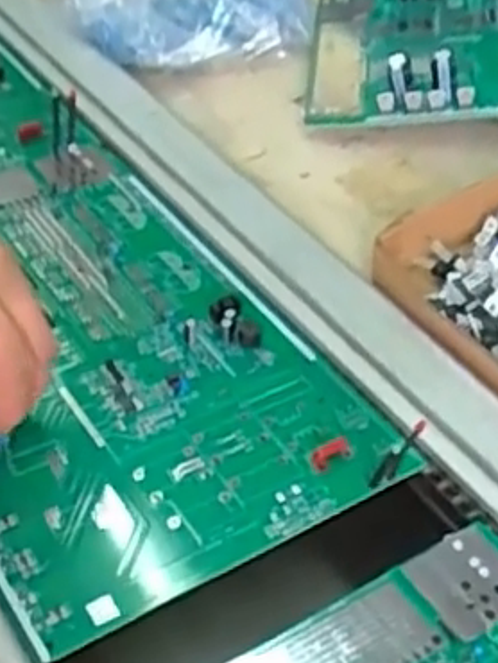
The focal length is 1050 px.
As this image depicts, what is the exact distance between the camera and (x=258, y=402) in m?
0.491

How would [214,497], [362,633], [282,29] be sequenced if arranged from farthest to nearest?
1. [282,29]
2. [214,497]
3. [362,633]

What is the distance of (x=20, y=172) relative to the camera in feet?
2.090

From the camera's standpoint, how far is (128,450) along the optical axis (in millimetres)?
464

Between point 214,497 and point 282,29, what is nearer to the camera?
point 214,497

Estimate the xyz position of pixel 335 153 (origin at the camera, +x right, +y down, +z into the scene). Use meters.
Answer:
(0.055, -0.114, 0.664)

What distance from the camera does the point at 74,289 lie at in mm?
557

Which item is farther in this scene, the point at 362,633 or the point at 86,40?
the point at 86,40

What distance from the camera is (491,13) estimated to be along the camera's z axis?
75.2 centimetres

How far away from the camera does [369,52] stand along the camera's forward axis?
2.364ft

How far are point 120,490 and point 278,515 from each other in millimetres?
68

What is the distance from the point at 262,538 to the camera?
0.434 meters

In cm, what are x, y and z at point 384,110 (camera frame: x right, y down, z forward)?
(8.5, -13.9, 65.3)

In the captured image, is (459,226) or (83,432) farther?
(459,226)

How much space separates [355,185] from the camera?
2.081ft

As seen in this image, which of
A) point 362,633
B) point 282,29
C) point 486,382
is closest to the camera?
point 362,633

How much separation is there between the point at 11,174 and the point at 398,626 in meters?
0.372

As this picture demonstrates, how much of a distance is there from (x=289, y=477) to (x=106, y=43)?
0.420m

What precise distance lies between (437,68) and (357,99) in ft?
0.202

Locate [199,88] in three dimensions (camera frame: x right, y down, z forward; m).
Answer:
(-0.035, -0.173, 0.742)

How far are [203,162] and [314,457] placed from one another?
25.6 centimetres

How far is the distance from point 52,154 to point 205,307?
0.186 metres

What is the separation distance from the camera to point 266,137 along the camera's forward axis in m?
0.686
